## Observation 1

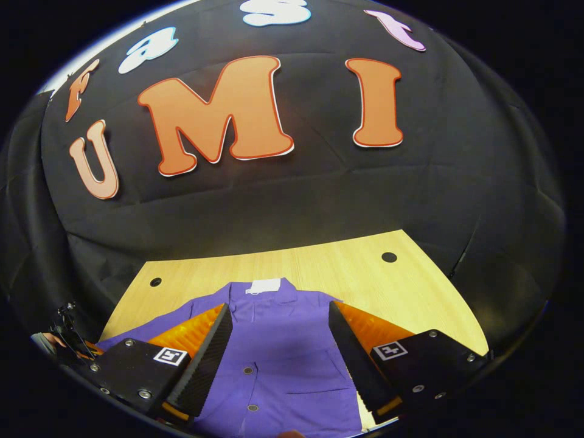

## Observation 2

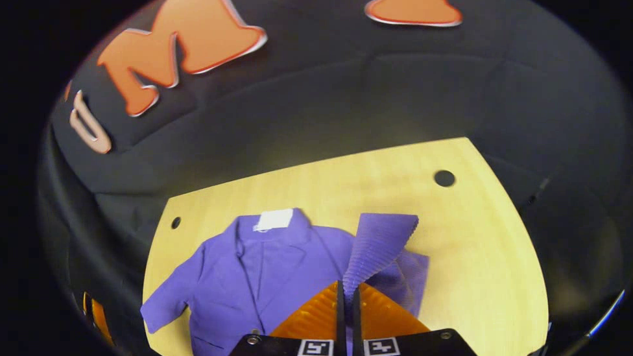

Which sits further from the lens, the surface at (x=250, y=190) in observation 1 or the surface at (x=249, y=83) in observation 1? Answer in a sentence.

Ranking the surface at (x=249, y=83) in observation 1 and the surface at (x=250, y=190) in observation 1 by depth, the farther comes out as the surface at (x=250, y=190) in observation 1.

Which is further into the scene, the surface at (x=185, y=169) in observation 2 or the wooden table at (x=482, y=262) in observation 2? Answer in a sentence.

When the surface at (x=185, y=169) in observation 2 and the wooden table at (x=482, y=262) in observation 2 are compared by camera distance, the farther is the surface at (x=185, y=169) in observation 2.

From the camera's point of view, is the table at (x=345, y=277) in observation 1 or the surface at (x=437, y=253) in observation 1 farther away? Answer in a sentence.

Of the pair the surface at (x=437, y=253) in observation 1 and the table at (x=345, y=277) in observation 1, the one farther out is the surface at (x=437, y=253) in observation 1.

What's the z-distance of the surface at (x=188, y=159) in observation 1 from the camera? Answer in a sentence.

Relative to the camera, the surface at (x=188, y=159) in observation 1 sits at a depth of 17.1 inches.

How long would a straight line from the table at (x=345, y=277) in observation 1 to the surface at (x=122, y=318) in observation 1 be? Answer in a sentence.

In the real scene, the table at (x=345, y=277) in observation 1 and the surface at (x=122, y=318) in observation 1 are separated by 29.5 inches, point to point.

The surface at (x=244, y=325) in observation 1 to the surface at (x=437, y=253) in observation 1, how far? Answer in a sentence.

The vector from the surface at (x=244, y=325) in observation 1 to the surface at (x=437, y=253) in observation 1 has a length of 35.2 inches.

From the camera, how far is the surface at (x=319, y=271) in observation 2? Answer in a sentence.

Looking through the camera, the surface at (x=319, y=271) in observation 2 is about 13.4 inches away.

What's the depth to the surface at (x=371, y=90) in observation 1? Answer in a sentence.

The distance from the camera to the surface at (x=371, y=90) in observation 1 is 13.9 inches.

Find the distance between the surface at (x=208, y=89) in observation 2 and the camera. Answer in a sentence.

Looking through the camera, the surface at (x=208, y=89) in observation 2 is about 12.7 inches away.

